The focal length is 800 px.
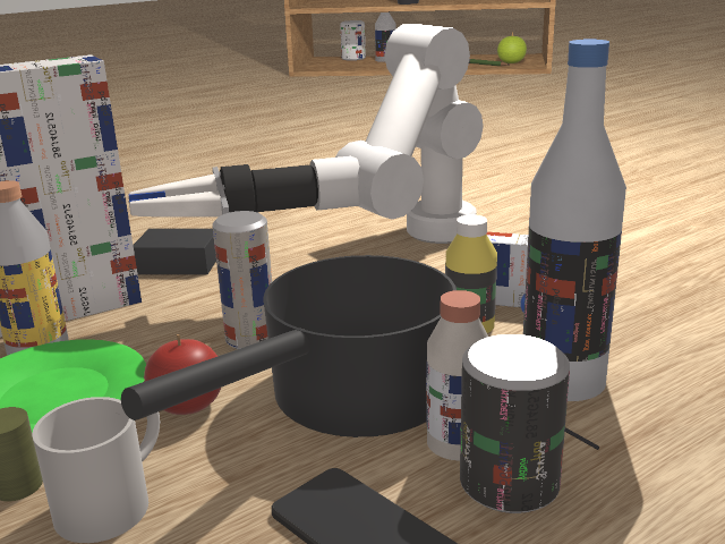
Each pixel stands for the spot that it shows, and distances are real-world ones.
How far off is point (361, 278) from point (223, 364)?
24.9 cm

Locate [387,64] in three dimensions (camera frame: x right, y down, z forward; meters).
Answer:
(0.032, -0.261, 1.001)

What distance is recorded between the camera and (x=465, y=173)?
1.345 metres

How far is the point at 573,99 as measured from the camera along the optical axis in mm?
627

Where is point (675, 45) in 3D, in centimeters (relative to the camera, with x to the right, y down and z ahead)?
(99.1, -71.5, 254.4)

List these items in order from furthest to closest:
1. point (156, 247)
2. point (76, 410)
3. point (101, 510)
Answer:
point (156, 247), point (76, 410), point (101, 510)

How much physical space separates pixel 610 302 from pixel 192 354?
358mm

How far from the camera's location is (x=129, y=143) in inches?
63.96

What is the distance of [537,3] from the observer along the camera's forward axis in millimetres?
2109

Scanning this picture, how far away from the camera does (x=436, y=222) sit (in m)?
1.044

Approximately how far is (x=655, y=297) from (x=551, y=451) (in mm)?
397

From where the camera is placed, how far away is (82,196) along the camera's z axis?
0.844 metres

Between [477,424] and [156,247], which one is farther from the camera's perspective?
[156,247]

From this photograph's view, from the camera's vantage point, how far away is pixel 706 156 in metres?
1.389

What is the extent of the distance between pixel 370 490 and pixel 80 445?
0.221 meters

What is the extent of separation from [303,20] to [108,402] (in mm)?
1976

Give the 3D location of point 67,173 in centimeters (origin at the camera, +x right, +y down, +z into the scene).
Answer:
(-30.9, -10.3, 82.9)

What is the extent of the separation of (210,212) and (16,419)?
0.984ft

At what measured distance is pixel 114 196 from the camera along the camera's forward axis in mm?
862

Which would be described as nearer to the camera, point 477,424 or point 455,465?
point 477,424

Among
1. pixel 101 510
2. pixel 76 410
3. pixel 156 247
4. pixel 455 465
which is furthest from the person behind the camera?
pixel 156 247

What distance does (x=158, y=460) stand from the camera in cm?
64.3
